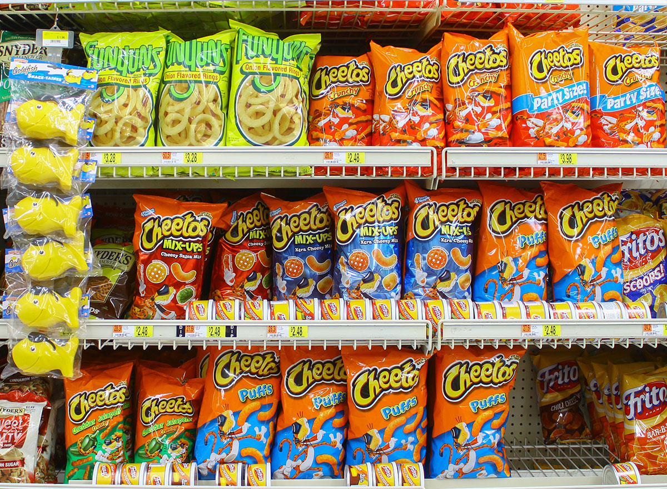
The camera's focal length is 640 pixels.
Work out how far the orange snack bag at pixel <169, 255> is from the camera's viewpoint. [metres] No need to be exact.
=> 1.55 m
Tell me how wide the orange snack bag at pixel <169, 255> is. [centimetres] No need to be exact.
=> 18 cm
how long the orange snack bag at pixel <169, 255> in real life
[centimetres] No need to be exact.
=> 29 cm
